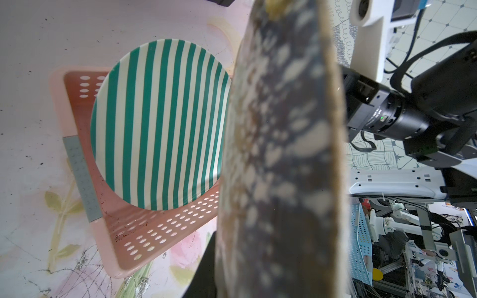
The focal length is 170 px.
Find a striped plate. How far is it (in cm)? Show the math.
Pixel: (158, 119)
Edges: (148, 208), (167, 39)
Size in the image = √((167 - 148)² + (208 - 39)²) = 170 px
True size ≈ 22.4 cm
Depth = focal length · true size / size in the image = 170 · 22.4 / 170 = 22.4 cm
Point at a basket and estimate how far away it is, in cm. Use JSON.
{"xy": [135, 233], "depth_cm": 24.4}
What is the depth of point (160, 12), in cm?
32.5
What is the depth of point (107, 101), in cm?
18.4
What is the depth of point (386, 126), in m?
0.211
